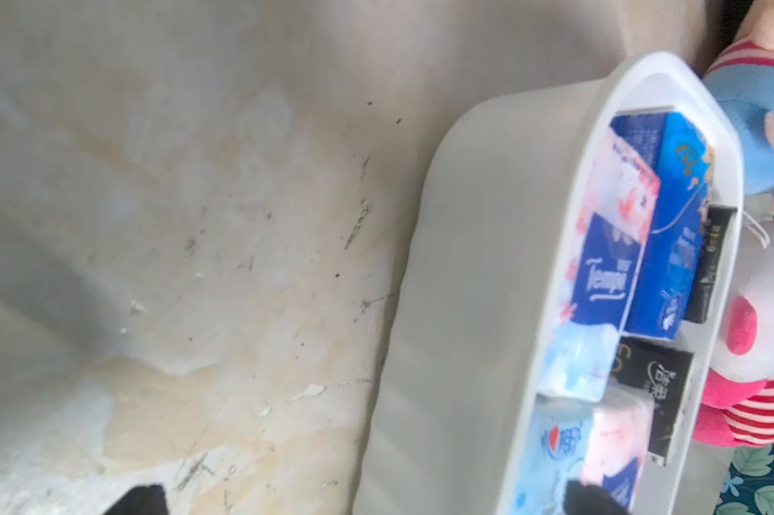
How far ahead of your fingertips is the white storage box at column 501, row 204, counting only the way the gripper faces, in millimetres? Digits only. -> 61
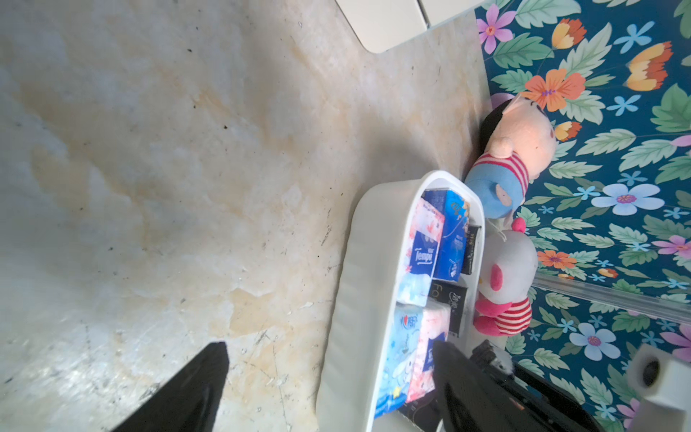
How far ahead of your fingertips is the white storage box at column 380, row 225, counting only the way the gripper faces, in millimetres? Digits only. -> 96
